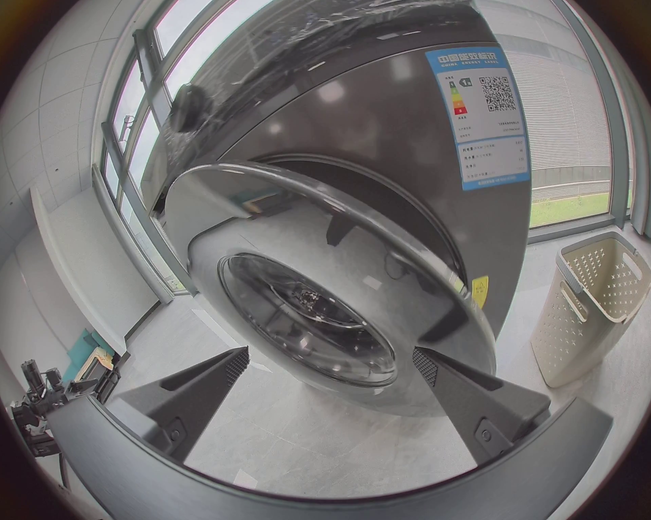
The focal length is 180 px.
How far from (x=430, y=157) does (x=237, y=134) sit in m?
0.183

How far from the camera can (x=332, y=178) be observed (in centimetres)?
15.5

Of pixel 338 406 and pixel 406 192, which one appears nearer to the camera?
pixel 406 192

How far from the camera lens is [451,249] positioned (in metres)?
0.151

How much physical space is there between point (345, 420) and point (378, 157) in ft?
2.287

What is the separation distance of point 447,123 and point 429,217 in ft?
0.262

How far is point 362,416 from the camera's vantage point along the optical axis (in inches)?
17.71

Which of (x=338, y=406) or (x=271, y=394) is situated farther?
(x=271, y=394)

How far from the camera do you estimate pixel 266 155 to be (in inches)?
6.15

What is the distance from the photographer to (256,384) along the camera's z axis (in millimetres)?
697

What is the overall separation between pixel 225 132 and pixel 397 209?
0.637ft

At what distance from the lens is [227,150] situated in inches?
6.35

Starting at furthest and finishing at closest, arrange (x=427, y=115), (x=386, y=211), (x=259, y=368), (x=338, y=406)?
1. (x=259, y=368)
2. (x=338, y=406)
3. (x=386, y=211)
4. (x=427, y=115)

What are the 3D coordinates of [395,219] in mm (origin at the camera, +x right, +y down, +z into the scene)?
(67, -39, 158)

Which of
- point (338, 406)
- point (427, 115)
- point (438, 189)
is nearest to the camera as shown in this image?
point (427, 115)

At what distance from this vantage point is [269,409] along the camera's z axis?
0.569 metres

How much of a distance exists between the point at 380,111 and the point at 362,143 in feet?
0.096

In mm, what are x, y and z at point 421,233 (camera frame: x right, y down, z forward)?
(92, -25, 156)

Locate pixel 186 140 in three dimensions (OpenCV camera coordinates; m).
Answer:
(-0.178, -0.153, 0.162)

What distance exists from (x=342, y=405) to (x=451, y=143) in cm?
72.2

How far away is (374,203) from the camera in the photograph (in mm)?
156

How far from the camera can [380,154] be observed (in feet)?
0.415

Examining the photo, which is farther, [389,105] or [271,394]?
[271,394]
